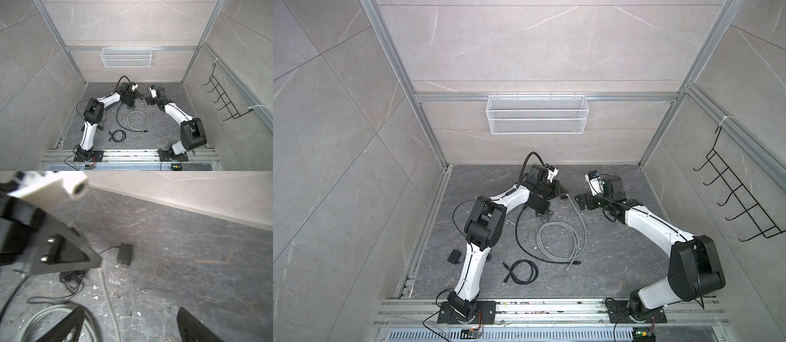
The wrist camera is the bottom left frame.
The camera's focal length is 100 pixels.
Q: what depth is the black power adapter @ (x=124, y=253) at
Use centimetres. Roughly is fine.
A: 25 centimetres
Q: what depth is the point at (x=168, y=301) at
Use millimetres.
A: 226 millimetres
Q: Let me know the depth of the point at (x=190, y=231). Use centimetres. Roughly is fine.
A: 30 centimetres
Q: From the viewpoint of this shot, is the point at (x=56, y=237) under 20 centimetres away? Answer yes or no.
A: yes
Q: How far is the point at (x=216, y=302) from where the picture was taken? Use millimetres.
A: 219 millimetres
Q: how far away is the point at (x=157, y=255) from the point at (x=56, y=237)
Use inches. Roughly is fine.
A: 9 inches
